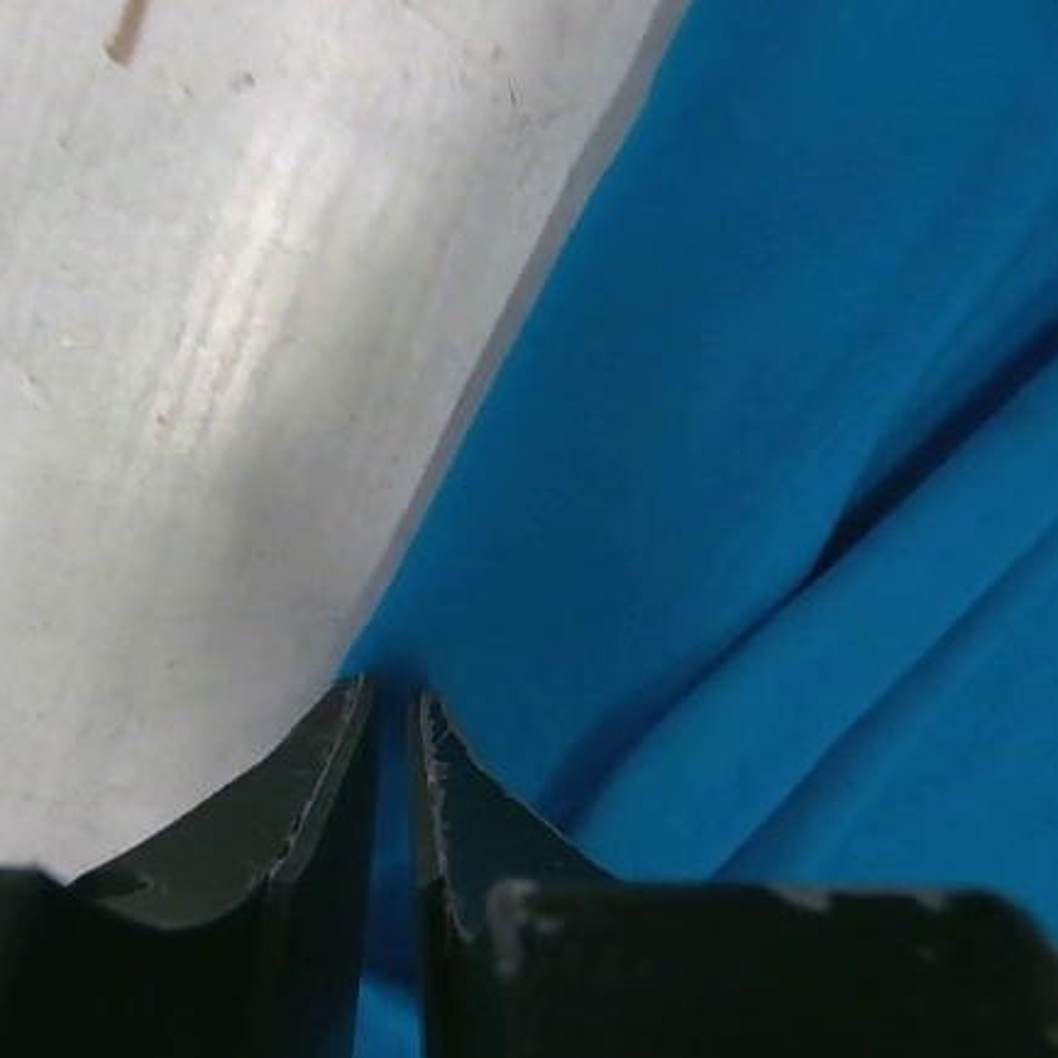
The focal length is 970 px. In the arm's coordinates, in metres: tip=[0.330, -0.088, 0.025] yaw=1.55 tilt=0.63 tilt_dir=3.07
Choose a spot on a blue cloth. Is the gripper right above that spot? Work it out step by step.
Blue cloth: at (805, 575)
Spot straight below the gripper: (390, 685)
Error right in the image ≈ 0.068 m
Error up in the image ≈ 0.018 m
Image right, in the arm's axes = (cos(yaw), sin(yaw)) = (cos(1.55), sin(1.55)) = (0.021, 1.000)
Image up, in the arm's axes = (-sin(yaw), cos(yaw)) = (-1.000, 0.021)
Move = error right × image right + error up × image up = 0.068 × (0.021, 1.000) + 0.018 × (-1.000, 0.021) = (-0.017, 0.068) m
Target = tip + move = (0.330, -0.088) + (-0.017, 0.068) = (0.313, -0.020) m
Length of the move = √((-0.017)² + 0.068²) = 0.070 m
Lined up (within 0.02 m)? 0.070 ≥ 0.02, so no
